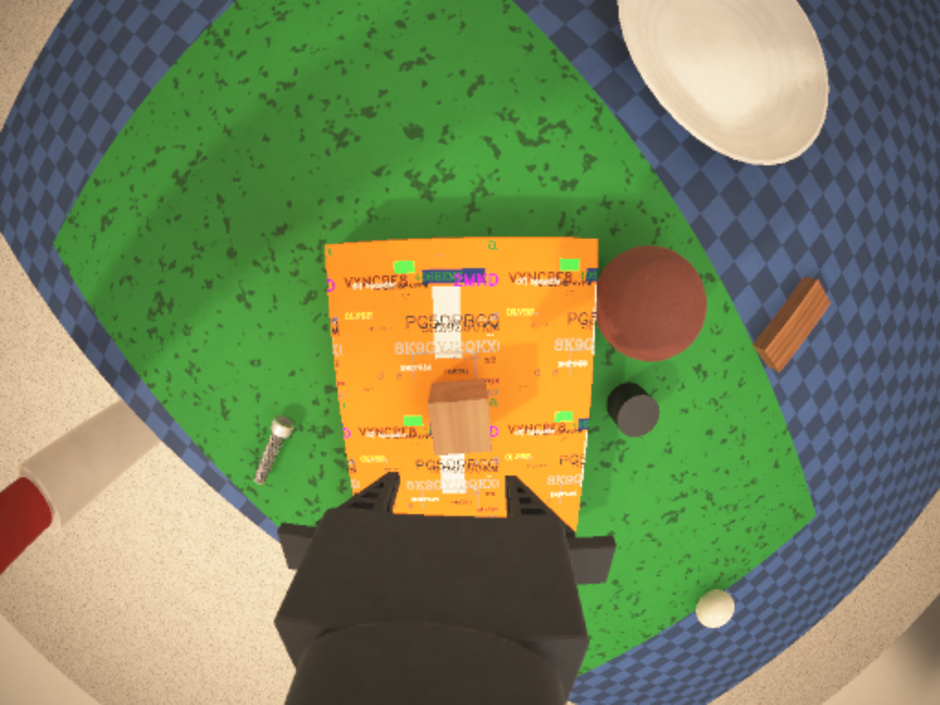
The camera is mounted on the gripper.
Input: Vertically, in the gripper's view, how far is the cube near (459, 417) from the jaws' center line? Reply in plain English.
Output: To bring the jaws onto the cube near (459, 417) vertically in the wrist view, the gripper should travel 8 mm up.
Input: If the end effector should aim straight at the bowl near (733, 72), what in-plane move is needed? Reply in plain English.
Output: The lateral and vertical move bringing the gripper in line with the bowl is 187 mm right and 224 mm up.
Input: What distance separates the ball near (715, 608) from the camera? Reply in plain English.
Output: The distance from the camera to the ball near (715, 608) is 318 mm.
Input: Are my finger tips less than 70 mm off from the bolt? (Y/N)
Output: N.
Input: State whether the ball near (715, 608) appears left or right of the gripper. Reply in plain English.
Output: To reach the ball near (715, 608), the hand has to go right.
Input: Identify whether the ball near (650, 303) is left or right of the gripper in the image. Reply in plain English.
Output: In this image, the ball near (650, 303) sits on the gripper's right.
Input: Sideways distance, fingertips to the book? Reply in plain English.
Output: For the fingers to line up with the book, the hand should shift 3 mm right.
